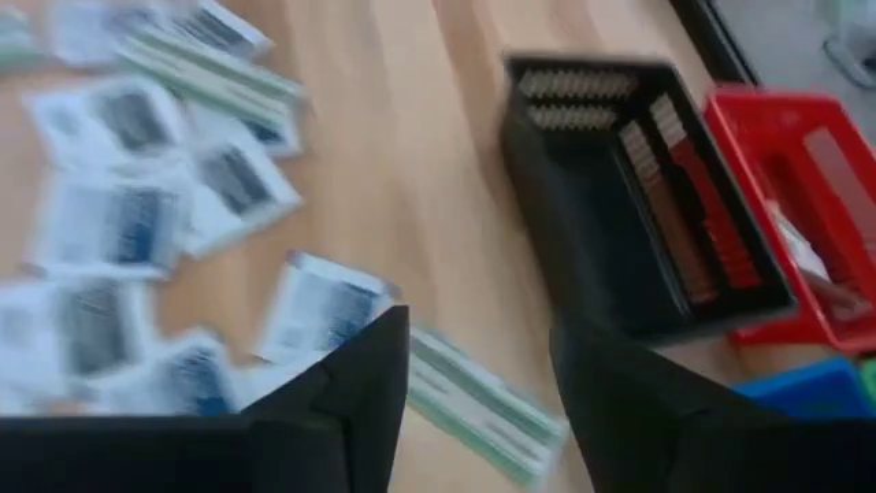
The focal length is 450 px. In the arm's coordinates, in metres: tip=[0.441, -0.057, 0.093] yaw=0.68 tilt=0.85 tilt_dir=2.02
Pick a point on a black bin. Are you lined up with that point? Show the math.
Black bin: pixel (661, 269)
Where the gripper would land if lowered vertically: (403, 387)
Error right in the picture ≈ 0.151 m
Error up in the picture ≈ 0.074 m
Picture right, in the arm's axes = (cos(yaw), sin(yaw)) = (cos(0.68), sin(0.68)) = (0.778, 0.629)
Picture up, in the arm's axes = (-sin(yaw), cos(yaw)) = (-0.629, 0.778)
Move = error right · picture right + error up · picture up = 0.151 · (0.778, 0.629) + 0.074 · (-0.629, 0.778) = (0.071, 0.153) m
Goal = tip + move = (0.441, -0.057) + (0.071, 0.153) = (0.512, 0.096) m
Length of the move = √(0.071² + 0.153²) = 0.169 m
Lined up (within 0.02 m)? 0.169 ≥ 0.02, so no
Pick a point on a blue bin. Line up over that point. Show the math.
Blue bin: pixel (816, 392)
Where the gripper would land if lowered vertically: (403, 387)
Error right in the picture ≈ 0.184 m
Error up in the picture ≈ 0.000 m
Picture right, in the arm's axes = (cos(yaw), sin(yaw)) = (cos(0.68), sin(0.68)) = (0.778, 0.629)
Picture up, in the arm's axes = (-sin(yaw), cos(yaw)) = (-0.629, 0.778)
Move = error right · picture right + error up · picture up = 0.184 · (0.778, 0.629) + 0.000 · (-0.629, 0.778) = (0.143, 0.116) m
Goal = tip + move = (0.441, -0.057) + (0.143, 0.116) = (0.584, 0.059) m
Length of the move = √(0.143² + 0.116²) = 0.184 m
Lined up before the move (within 0.02 m)? 0.184 ≥ 0.02, so no
